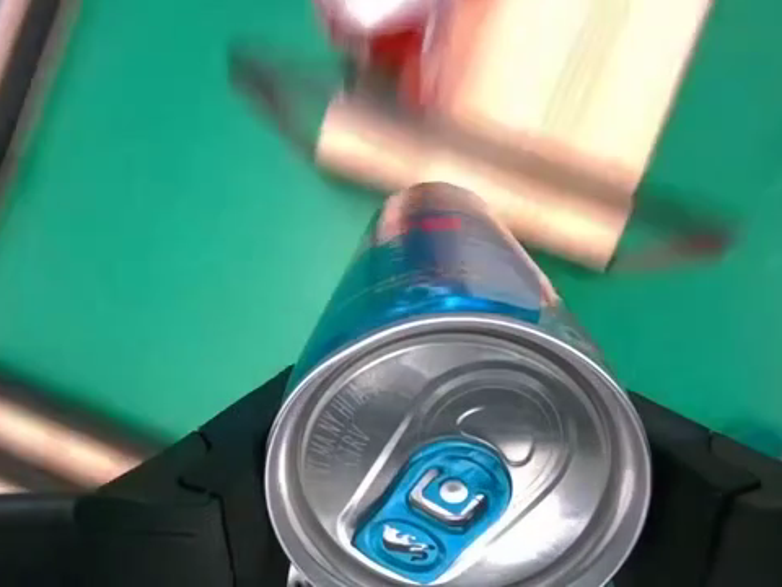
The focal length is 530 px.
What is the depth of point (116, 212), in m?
0.38
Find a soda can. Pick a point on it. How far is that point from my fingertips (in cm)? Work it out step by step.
Where the fingertips would meet: pixel (436, 390), depth ~ 11.0 cm
Soda can: pixel (460, 463), depth ~ 7.4 cm
Forward = object depth - fingertip depth = 7.4 - 11.0 = -3.6 cm
Right of the fingertips ~ 0.0 cm
Down from the fingertips ~ 0.4 cm
Distance = sqrt(forward**2 + right**2 + down**2) = sqrt((-3.6)**2 + 0.0**2 + 0.4**2) = 3.6 cm
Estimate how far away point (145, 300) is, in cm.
37.1
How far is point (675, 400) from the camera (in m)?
0.36
